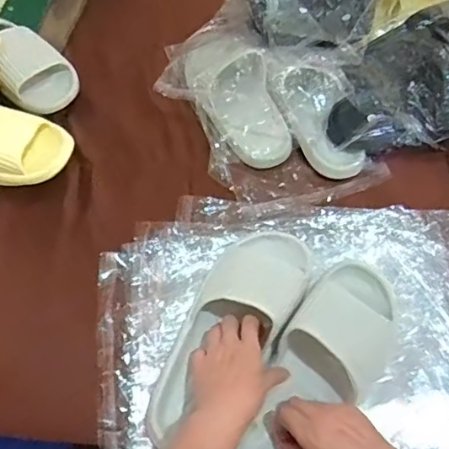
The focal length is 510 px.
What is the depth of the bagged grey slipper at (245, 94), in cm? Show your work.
Edge pixels: (216, 38), (261, 169)
True size across the line of sight ≈ 20.6 cm
Size in the image = √((261 - 216)² + (169 - 38)²) = 139 px
Depth = focal length × true size / size in the image = 510 × 20.6 / 139 = 75.6 cm
